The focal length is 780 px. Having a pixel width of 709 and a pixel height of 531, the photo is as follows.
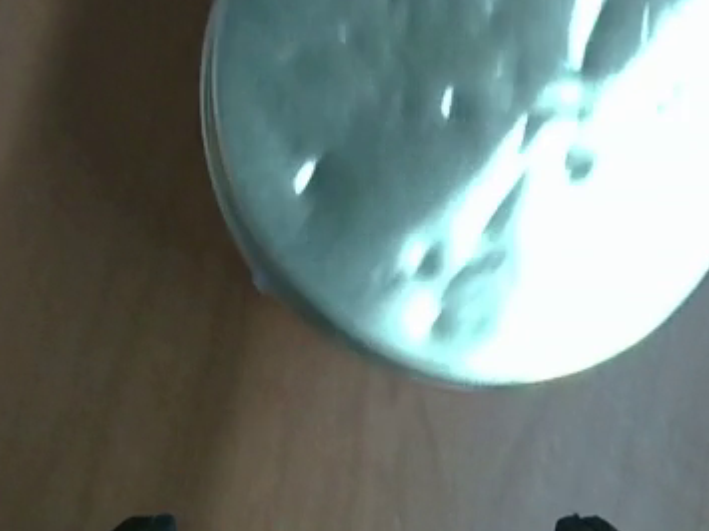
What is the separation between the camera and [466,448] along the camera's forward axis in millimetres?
175

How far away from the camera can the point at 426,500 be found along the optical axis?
173mm

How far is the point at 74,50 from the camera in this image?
0.564 ft

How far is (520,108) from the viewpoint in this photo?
11.0cm

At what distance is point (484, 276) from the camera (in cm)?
10.8

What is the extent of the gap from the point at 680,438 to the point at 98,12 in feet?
0.54

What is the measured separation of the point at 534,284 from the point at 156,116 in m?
0.10

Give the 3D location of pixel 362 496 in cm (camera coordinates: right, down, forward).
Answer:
(0.2, 5.1, 17.1)

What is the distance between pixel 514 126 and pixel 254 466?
9.7cm

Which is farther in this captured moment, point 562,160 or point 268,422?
point 268,422

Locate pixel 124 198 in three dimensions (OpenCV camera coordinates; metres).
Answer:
(-0.050, -0.014, 0.171)

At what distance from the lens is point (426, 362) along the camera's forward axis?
0.11 meters

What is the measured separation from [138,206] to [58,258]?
2.0 centimetres

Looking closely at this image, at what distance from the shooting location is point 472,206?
0.356 ft

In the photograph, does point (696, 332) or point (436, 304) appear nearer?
point (436, 304)

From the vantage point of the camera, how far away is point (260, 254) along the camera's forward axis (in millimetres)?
108

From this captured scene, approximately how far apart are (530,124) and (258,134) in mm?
38

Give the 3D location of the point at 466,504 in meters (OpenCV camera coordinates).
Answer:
(0.025, 0.054, 0.174)

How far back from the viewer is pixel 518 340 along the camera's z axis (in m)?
0.11

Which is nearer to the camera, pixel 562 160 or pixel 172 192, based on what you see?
pixel 562 160

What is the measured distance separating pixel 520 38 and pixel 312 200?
1.47 inches
